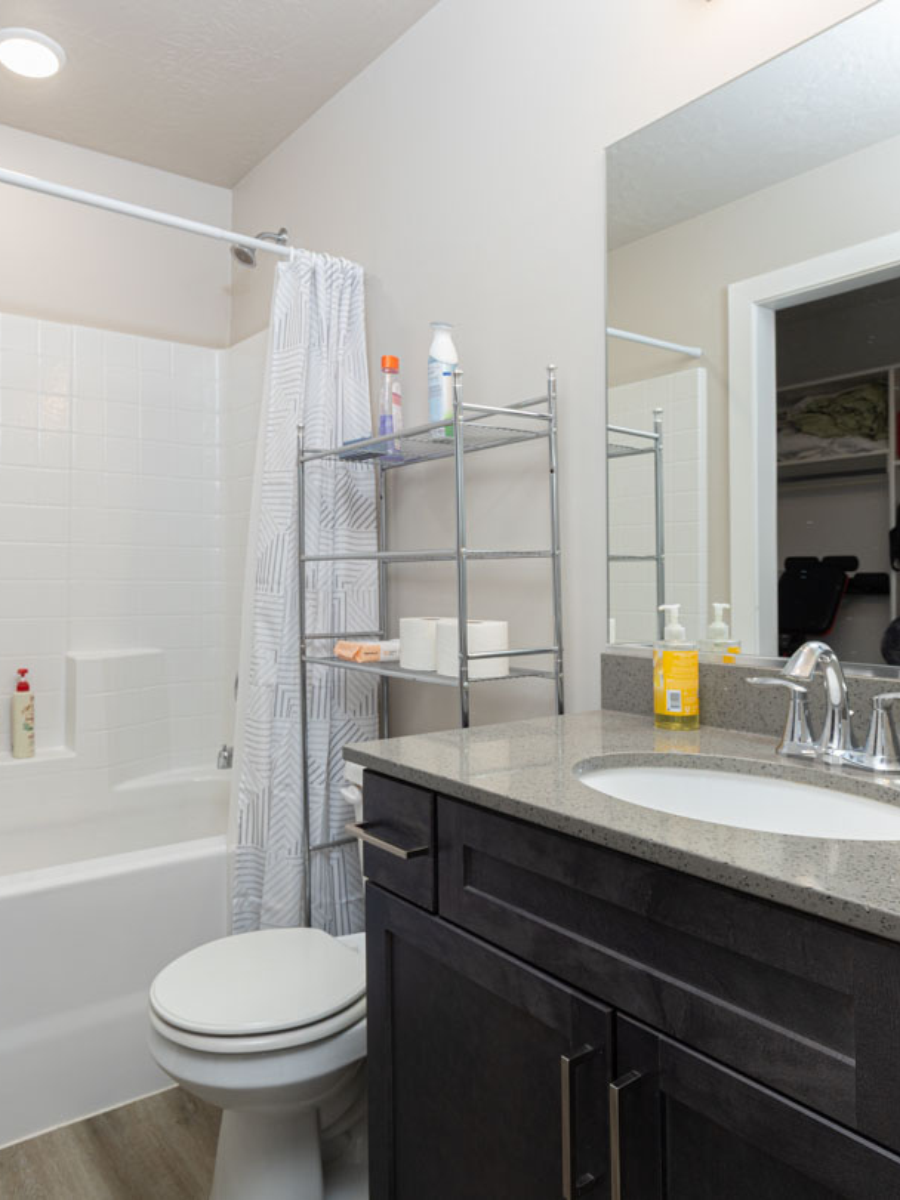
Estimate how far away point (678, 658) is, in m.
1.321
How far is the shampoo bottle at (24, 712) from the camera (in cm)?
242.0
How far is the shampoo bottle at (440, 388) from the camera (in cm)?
172.5
